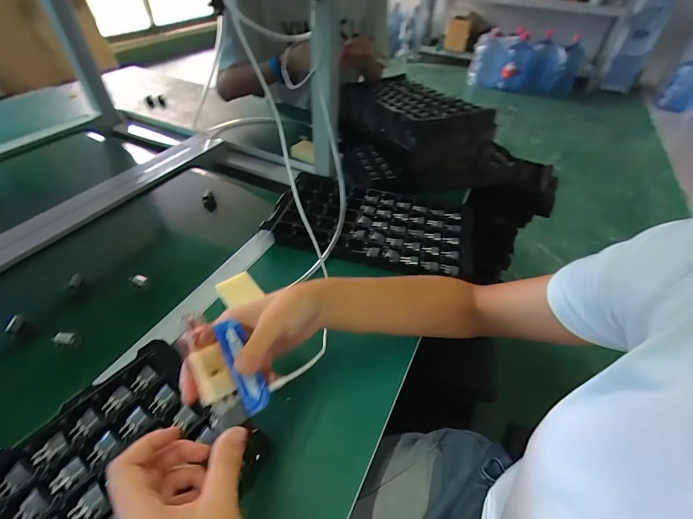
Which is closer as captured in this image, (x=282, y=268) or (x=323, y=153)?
(x=282, y=268)

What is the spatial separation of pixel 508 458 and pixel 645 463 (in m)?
0.269

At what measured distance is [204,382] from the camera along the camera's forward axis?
0.257 meters

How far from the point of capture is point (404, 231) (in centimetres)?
60.8

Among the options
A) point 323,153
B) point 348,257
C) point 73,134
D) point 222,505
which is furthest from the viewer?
point 73,134

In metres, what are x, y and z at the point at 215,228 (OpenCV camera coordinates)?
(-0.330, -0.079, 0.844)

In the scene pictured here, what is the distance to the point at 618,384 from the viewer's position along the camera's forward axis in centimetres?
23.1

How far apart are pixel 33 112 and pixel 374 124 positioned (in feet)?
3.530

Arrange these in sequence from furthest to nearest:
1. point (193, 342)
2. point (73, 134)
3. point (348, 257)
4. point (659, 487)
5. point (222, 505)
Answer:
point (73, 134)
point (348, 257)
point (193, 342)
point (222, 505)
point (659, 487)

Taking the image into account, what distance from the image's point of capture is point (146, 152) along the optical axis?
0.909 metres

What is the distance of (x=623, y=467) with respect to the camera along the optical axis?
204mm

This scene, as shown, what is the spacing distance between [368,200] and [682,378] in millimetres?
531

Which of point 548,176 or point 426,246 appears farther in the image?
point 548,176

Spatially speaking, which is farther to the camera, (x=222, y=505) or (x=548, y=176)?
(x=548, y=176)

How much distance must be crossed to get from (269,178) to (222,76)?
0.394 m

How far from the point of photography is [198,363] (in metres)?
0.261

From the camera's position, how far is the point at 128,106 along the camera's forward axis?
3.495 feet

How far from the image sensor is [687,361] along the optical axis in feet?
0.625

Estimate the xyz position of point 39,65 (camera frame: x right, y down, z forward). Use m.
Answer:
(-1.420, -0.897, 1.546)

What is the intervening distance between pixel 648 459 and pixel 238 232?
82.0 centimetres

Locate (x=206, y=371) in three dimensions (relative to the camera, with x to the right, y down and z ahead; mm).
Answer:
(-110, 87, 261)

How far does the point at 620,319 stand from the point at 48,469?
52.1cm

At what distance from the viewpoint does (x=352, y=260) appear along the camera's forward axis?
580mm
